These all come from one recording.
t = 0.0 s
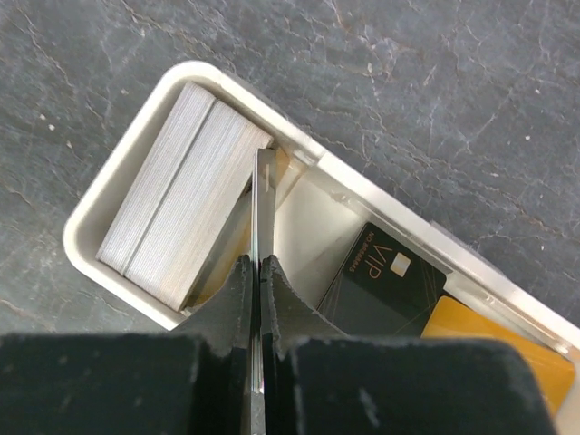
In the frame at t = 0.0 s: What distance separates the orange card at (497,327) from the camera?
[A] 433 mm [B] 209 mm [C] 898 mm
[B] 209 mm
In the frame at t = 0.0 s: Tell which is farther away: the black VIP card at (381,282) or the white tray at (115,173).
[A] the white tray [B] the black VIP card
[B] the black VIP card
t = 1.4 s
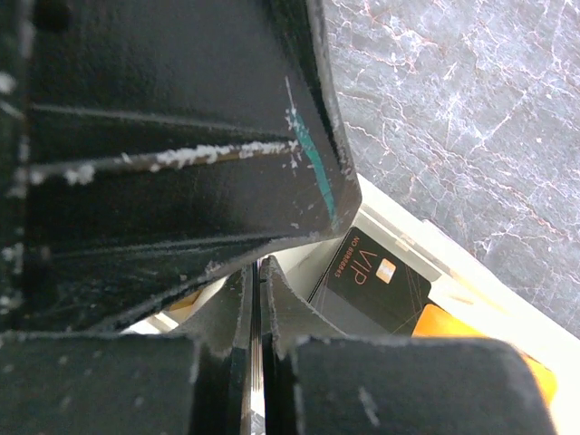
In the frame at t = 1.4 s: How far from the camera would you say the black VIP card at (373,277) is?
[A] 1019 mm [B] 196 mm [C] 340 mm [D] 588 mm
[B] 196 mm
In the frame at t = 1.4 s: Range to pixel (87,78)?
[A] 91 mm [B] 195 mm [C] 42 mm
[C] 42 mm
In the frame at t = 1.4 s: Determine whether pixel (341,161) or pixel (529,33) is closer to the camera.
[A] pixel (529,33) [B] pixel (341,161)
[B] pixel (341,161)
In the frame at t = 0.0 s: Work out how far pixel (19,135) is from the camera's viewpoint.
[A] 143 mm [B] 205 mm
[B] 205 mm
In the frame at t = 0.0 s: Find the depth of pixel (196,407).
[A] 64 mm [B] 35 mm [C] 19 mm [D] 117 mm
[B] 35 mm
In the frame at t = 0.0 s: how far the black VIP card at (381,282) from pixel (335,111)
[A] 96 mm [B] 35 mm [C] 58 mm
[A] 96 mm
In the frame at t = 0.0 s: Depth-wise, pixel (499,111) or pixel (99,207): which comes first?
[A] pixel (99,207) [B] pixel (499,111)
[A] pixel (99,207)
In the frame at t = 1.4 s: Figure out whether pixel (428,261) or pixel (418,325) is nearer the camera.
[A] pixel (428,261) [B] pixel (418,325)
[A] pixel (428,261)
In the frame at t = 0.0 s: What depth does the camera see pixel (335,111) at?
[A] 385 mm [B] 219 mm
[B] 219 mm
